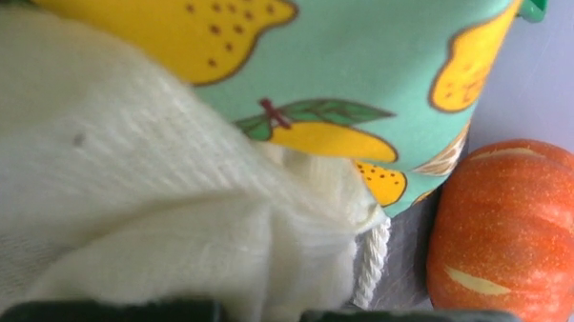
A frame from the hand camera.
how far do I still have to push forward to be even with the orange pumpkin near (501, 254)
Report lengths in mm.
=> 81 mm
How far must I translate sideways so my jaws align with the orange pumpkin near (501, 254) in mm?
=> Right: 199 mm
